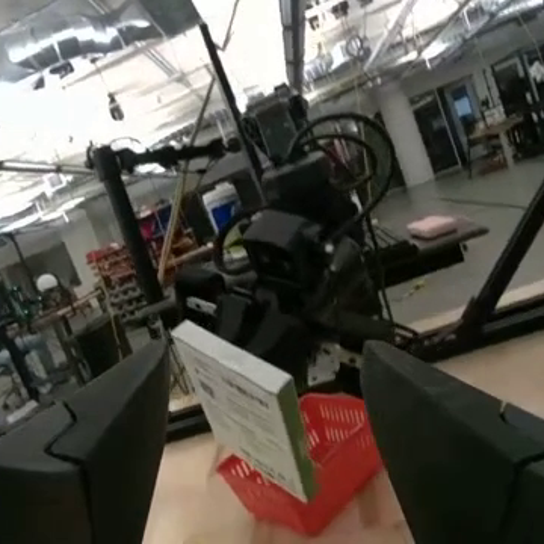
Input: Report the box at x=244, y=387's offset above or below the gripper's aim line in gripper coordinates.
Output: 3.7 inches down.
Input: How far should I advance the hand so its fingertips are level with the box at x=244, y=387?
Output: Approximately 5.3 inches.
